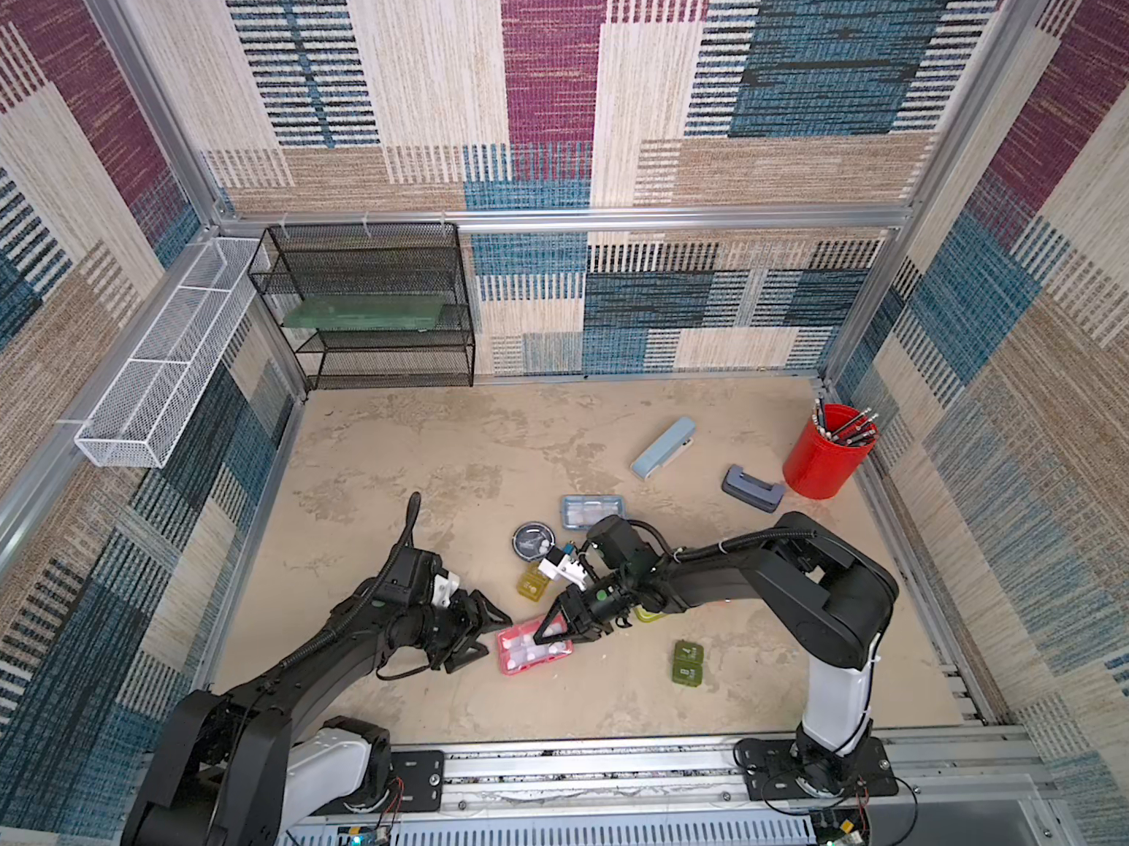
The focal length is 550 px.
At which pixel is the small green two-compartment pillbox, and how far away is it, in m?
(686, 669), 0.819 m
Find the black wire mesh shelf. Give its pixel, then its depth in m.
(361, 300), 1.087 m
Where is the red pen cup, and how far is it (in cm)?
(835, 445), 91.7 cm
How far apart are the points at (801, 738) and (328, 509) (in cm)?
83.1
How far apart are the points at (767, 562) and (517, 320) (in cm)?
77.2
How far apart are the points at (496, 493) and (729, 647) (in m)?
0.478
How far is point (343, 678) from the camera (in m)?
0.555
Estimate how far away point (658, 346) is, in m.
1.224
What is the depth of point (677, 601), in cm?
70.4
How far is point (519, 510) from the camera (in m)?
1.021
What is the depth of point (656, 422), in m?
1.162
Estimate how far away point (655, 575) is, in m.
0.715
